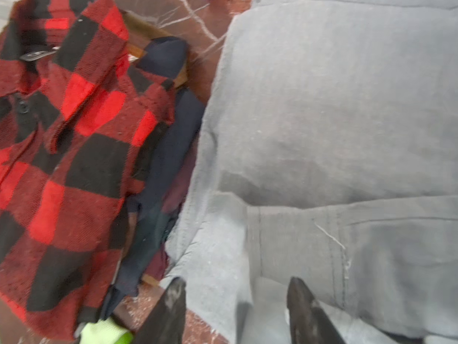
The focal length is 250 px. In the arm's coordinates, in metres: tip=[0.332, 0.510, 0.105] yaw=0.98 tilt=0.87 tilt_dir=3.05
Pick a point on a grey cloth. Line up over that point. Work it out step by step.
Grey cloth: at (395, 171)
Where the gripper would land: (281, 265)
Offset right in the picture ≈ 0.064 m
Offset up in the picture ≈ 0.048 m
Picture right, in the arm's axes = (cos(yaw), sin(yaw)) = (cos(0.98), sin(0.98)) = (0.557, 0.830)
Picture up, in the arm's axes = (-sin(yaw), cos(yaw)) = (-0.830, 0.557)
Move = offset right · picture right + offset up · picture up = 0.064 · (0.557, 0.830) + 0.048 · (-0.830, 0.557) = (-0.004, 0.080) m
Target = tip + move = (0.332, 0.510) + (-0.004, 0.080) = (0.328, 0.590) m
Distance to move = √((-0.004)² + 0.080²) = 0.080 m
Lined up before moving (within 0.02 m)? 0.080 ≥ 0.02, so no
